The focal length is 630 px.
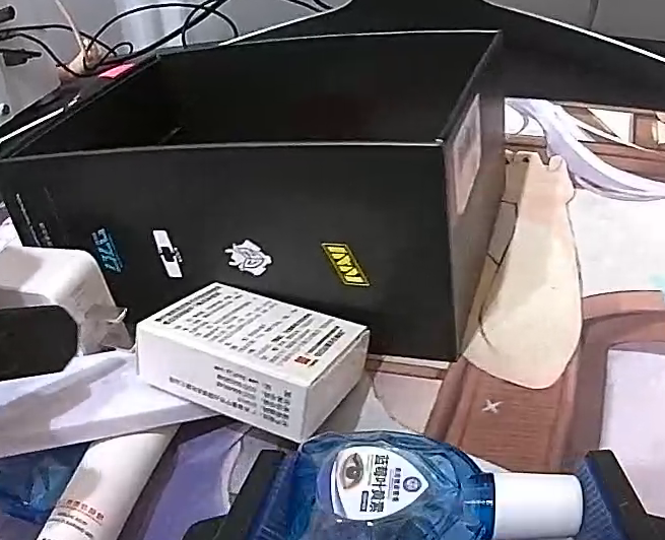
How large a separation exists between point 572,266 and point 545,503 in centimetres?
13.2

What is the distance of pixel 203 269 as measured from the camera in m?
0.202

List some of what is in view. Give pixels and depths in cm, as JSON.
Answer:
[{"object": "white medicine carton", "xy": [252, 353], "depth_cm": 16.1}, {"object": "blue eye-drop bottle", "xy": [399, 505], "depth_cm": 10.4}, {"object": "white tube", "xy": [94, 511], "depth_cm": 14.6}]

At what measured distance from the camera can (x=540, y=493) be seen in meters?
0.104

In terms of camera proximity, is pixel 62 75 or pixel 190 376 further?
pixel 62 75

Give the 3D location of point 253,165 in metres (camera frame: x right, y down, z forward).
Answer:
(-0.022, -0.029, 0.171)

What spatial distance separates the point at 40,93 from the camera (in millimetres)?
565

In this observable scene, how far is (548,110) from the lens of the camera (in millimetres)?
338

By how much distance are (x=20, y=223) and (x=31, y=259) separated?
0.032 m

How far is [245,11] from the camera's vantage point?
1.976 ft

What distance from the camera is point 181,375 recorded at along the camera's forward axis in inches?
6.61

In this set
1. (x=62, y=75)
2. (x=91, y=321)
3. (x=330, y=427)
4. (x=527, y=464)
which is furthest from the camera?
(x=62, y=75)

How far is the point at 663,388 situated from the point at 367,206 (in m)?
0.101

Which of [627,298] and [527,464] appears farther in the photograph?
[627,298]

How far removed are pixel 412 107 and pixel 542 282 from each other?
0.100m

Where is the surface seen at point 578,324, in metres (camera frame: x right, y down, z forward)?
(0.080, 0.017, 0.192)

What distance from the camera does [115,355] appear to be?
0.191 meters

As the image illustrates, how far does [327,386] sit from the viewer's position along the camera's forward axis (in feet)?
0.529
